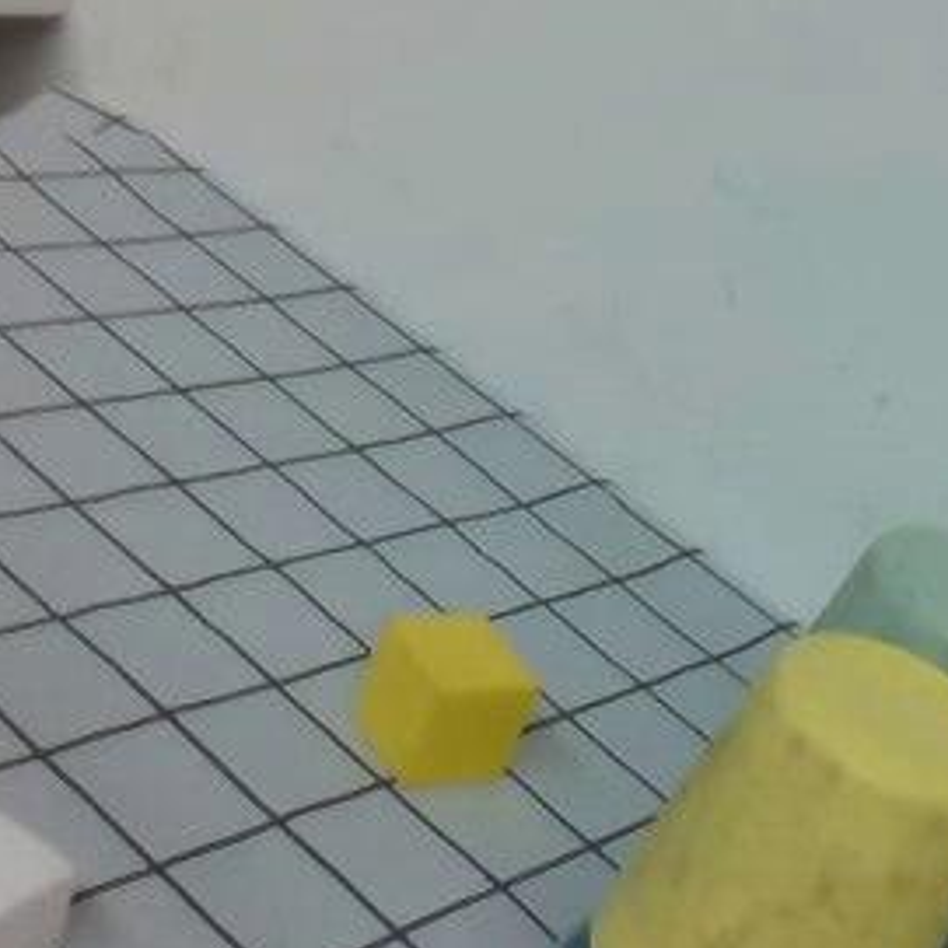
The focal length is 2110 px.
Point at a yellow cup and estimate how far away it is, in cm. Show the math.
Position in the image: (774, 928)
Endpoints: (673, 802), (946, 938)
Span in pixels = √((946 − 673)² + (938 − 802)²) = 305 px
Physical span ≈ 5.6 cm
Depth = focal length × physical span / span in pixels = 2110 × 5.6 / 305 = 38.7 cm
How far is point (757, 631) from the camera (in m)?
0.655
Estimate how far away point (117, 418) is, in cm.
61.2
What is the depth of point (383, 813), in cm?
51.3
